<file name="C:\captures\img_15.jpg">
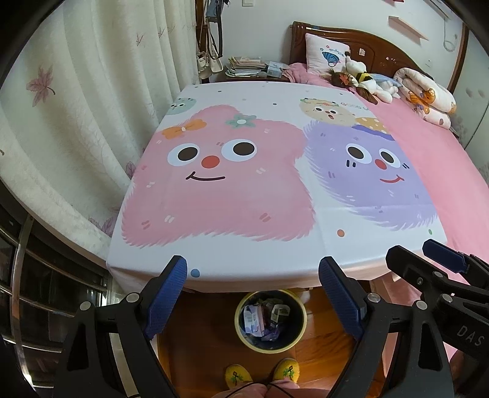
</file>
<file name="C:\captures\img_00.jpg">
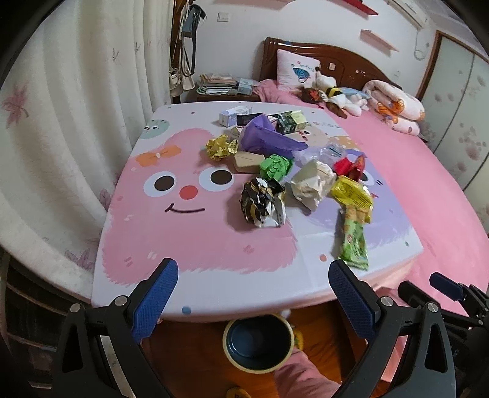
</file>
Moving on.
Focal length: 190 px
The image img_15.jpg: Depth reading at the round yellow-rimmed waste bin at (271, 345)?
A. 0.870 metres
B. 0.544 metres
B. 0.544 metres
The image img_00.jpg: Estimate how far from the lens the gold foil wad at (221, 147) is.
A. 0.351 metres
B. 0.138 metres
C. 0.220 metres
A. 0.351 metres
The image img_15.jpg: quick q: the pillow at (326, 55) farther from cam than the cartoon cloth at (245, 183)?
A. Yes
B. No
A. Yes
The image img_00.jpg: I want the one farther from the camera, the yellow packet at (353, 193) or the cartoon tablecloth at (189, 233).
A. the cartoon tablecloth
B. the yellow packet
B. the yellow packet
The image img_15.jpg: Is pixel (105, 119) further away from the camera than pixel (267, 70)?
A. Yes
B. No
B. No
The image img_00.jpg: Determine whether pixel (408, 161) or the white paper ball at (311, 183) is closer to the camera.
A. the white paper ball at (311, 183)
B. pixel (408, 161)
A. the white paper ball at (311, 183)
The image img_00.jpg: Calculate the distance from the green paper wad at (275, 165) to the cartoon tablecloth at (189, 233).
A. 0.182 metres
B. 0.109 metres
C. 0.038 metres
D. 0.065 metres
A. 0.182 metres
